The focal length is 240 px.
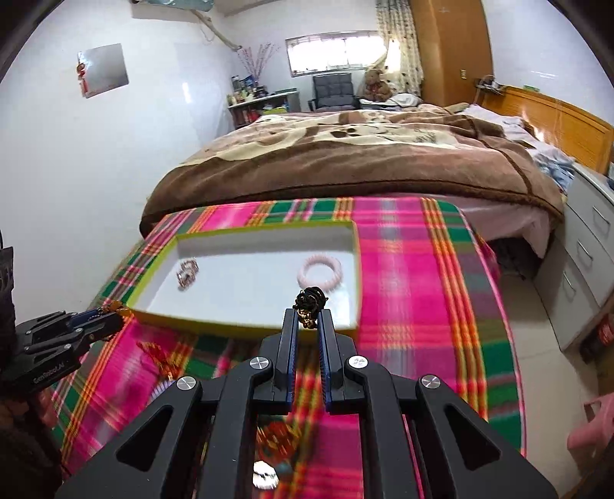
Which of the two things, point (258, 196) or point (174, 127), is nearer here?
point (258, 196)

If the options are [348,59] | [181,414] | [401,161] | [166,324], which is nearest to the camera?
[181,414]

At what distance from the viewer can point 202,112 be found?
1831 mm

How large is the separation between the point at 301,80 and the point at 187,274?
9.543 feet

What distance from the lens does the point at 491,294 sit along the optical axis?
201mm

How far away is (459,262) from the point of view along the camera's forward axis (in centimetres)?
24.5

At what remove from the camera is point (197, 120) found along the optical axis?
1779 mm

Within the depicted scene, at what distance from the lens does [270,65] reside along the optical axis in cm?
214.0

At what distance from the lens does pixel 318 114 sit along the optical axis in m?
1.49

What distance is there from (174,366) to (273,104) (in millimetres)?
2814

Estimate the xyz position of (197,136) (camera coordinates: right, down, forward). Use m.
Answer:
(-1.007, -1.128, 1.835)

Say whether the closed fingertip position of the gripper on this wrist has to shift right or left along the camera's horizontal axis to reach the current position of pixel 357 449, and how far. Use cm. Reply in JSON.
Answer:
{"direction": "right", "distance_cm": 3.8}

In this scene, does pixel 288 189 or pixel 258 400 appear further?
pixel 288 189

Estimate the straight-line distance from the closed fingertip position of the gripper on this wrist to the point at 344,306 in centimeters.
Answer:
11.1

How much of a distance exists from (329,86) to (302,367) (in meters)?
2.83

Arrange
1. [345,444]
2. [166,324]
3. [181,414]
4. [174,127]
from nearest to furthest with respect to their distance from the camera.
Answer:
1. [181,414]
2. [345,444]
3. [166,324]
4. [174,127]

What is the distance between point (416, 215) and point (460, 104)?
6.453 ft

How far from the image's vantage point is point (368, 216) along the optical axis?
346 millimetres

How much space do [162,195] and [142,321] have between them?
2.346 feet

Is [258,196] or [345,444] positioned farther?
[258,196]

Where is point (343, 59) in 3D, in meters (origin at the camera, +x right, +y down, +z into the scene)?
(0.448, -2.336, 2.028)

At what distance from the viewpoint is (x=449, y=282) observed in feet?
0.75

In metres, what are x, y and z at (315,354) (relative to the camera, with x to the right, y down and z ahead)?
(0.009, 0.087, 0.199)

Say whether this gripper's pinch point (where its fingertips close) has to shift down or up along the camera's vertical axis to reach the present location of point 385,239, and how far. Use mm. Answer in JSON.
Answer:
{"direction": "up", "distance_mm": 60}

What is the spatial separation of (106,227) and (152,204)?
0.68 meters

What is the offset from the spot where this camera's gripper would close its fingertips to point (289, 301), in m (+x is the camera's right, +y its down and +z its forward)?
(-0.018, 0.010, 0.119)

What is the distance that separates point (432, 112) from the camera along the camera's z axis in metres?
1.06
